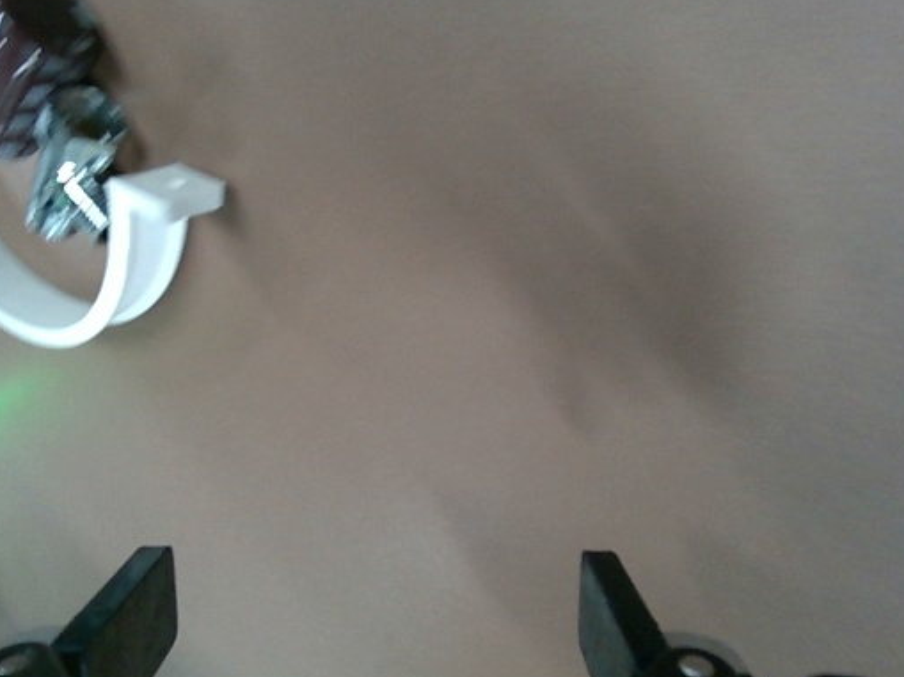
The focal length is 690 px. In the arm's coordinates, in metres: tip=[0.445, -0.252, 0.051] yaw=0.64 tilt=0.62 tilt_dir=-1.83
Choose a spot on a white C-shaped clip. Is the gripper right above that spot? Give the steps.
White C-shaped clip: pixel (153, 203)
Where the gripper would land: (478, 457)
Offset right in the picture ≈ -0.096 m
Offset up in the picture ≈ 0.074 m
Picture right, in the arm's axes = (cos(yaw), sin(yaw)) = (cos(0.64), sin(0.64)) = (0.802, 0.597)
Picture up, in the arm's axes = (-sin(yaw), cos(yaw)) = (-0.597, 0.802)
Move = offset right × picture right + offset up × picture up = -0.096 × (0.802, 0.597) + 0.074 × (-0.597, 0.802) = (-0.121, 0.002) m
Goal = tip + move = (0.445, -0.252) + (-0.121, 0.002) = (0.324, -0.250) m
Distance to move = √((-0.121)² + 0.002²) = 0.121 m
Lined up (within 0.02 m)? 0.121 ≥ 0.02, so no
